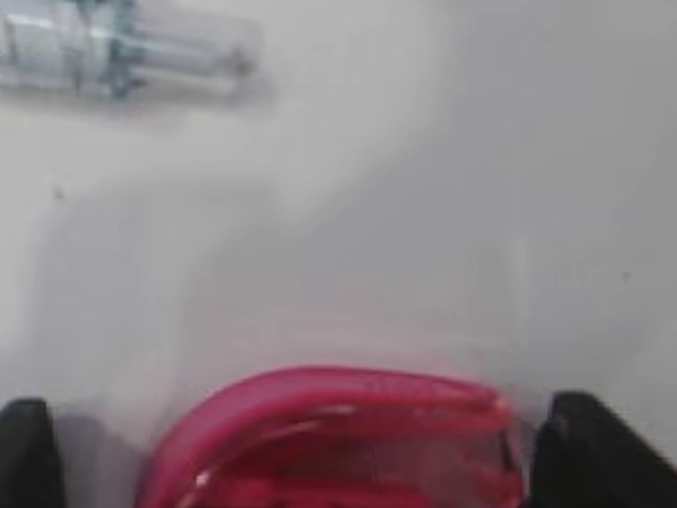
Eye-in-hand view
I want to know how far pixel (35, 3) is from the camera.
Answer: 0.112 m
I want to know how far pixel (146, 481) is from the camera.
Answer: 0.122 m
I want to know how far pixel (338, 275) is from the camera.
Answer: 0.128 m
I want to know how far pixel (310, 458) is from the camera.
Answer: 0.120 m
